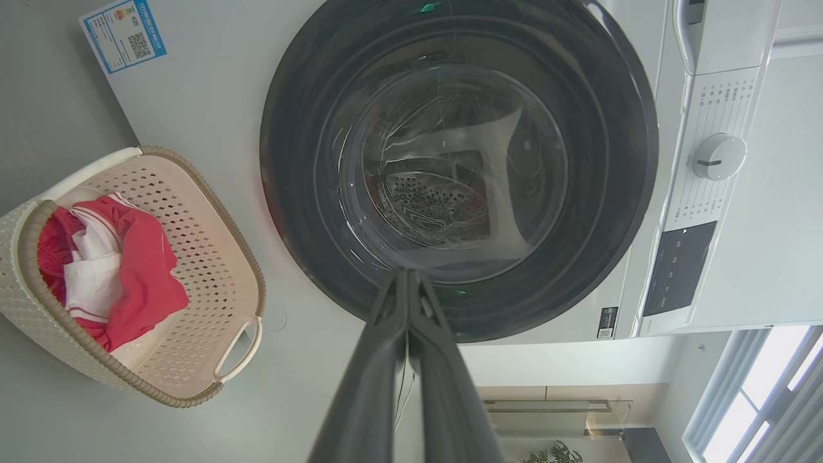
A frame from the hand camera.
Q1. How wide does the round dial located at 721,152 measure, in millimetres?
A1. The round dial located at 721,152: about 50 mm.

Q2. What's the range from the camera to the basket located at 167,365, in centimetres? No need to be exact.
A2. Close to 42 cm.

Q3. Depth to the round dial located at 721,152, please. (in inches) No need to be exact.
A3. It's 13 in away.

